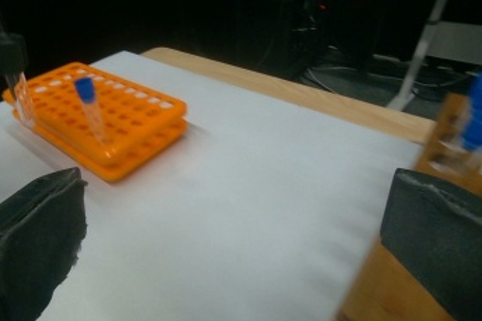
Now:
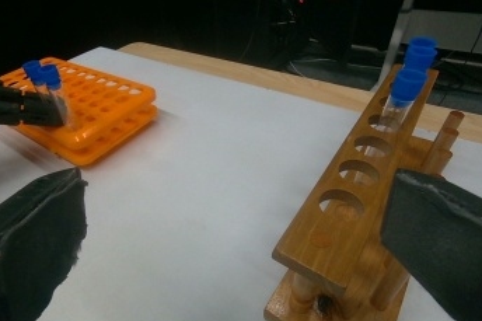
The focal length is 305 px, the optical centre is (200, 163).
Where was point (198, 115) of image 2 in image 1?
[228, 131]
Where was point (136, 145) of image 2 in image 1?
[165, 160]
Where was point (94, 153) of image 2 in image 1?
[122, 168]
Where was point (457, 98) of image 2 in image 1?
out of view
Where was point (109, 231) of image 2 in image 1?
[140, 255]
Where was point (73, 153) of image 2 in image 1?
[101, 167]
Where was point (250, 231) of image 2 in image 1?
[288, 265]
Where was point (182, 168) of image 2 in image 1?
[214, 189]
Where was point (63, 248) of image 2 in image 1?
on the gripper
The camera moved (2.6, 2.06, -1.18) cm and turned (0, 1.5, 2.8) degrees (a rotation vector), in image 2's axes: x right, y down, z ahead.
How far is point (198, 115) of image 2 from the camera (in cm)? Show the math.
In image 1: (228, 131)
Lens distortion: small
Without the rotation = (228, 131) rotated by (0, -1.5, -2.8) degrees = (218, 130)
Shift in x = 218 - 198 = 20 px
Pixels from centre = 218 - 200 = 18 px
Depth = (focal length * move right - pixels from centre * move ahead) / shift = (305 * 2.6 - 18 * (-1.18)) / 20 = (793 - (-21.24)) / 20 = 814.24 / 20 = 40.7 cm
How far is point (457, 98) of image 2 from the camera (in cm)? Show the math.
In image 1: out of view, so can't triangulate
Estimated depth: about 143.4 cm
